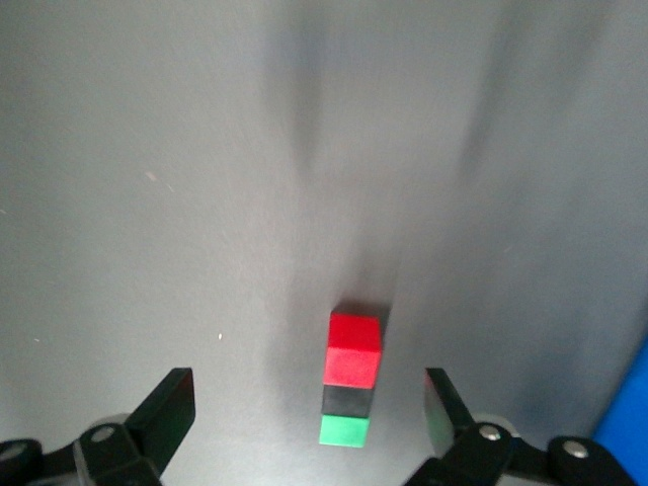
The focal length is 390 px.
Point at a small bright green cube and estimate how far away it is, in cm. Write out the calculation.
Pixel: (340, 430)
Edges: (321, 429), (365, 433)
Span in pixels = √((365 - 321)² + (433 - 429)²) = 44 px
Physical span ≈ 3.4 cm
Depth = focal length · physical span / span in pixels = 390 · 3.4 / 44 = 30.1 cm
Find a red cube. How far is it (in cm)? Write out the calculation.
Pixel: (354, 349)
Edges: (350, 386), (357, 316)
Span in pixels = √((357 - 350)² + (386 - 316)²) = 70 px
Physical span ≈ 4.6 cm
Depth = focal length · physical span / span in pixels = 390 · 4.6 / 70 = 25.6 cm
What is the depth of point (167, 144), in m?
0.216
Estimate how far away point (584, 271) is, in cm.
25.0
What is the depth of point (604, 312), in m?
0.264
